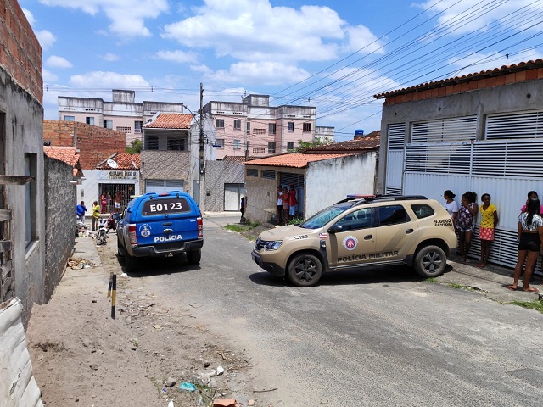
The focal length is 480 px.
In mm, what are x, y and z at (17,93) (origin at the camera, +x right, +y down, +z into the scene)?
(-2936, -1269, 5598)

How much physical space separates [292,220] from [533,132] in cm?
1099

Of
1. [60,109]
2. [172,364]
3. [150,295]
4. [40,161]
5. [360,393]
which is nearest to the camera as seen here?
[360,393]

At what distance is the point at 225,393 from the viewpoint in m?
5.07

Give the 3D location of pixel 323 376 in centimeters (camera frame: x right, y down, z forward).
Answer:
(57, 189, 528)

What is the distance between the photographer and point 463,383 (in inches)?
199

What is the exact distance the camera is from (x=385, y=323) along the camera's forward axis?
719cm

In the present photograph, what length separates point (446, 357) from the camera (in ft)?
19.1

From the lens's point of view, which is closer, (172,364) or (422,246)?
(172,364)

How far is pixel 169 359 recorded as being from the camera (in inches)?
237

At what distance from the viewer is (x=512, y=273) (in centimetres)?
1065

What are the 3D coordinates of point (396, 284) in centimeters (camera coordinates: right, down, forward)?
(259, 168, 1004)

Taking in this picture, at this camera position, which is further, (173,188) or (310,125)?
(310,125)

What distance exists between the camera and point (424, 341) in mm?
6383

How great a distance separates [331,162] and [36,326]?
15058mm

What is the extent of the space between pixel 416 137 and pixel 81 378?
477 inches

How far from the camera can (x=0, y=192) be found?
4.72m

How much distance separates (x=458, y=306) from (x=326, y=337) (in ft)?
9.95

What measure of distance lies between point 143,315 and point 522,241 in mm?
7058

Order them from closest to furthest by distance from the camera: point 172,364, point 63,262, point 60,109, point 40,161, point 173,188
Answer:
1. point 172,364
2. point 40,161
3. point 63,262
4. point 173,188
5. point 60,109

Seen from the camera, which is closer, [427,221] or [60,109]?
[427,221]

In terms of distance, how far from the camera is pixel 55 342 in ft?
17.1

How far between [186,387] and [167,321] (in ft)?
8.75
